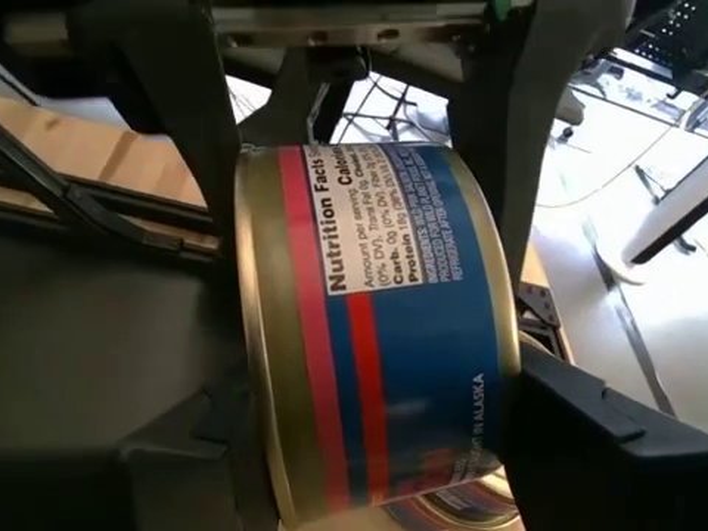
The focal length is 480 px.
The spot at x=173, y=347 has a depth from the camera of 429 mm.
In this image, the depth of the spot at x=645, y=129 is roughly 3301 mm.
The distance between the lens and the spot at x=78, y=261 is 450 mm.
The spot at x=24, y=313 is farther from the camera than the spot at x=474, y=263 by 315 mm.
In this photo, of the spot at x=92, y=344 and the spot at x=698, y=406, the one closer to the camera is the spot at x=92, y=344.
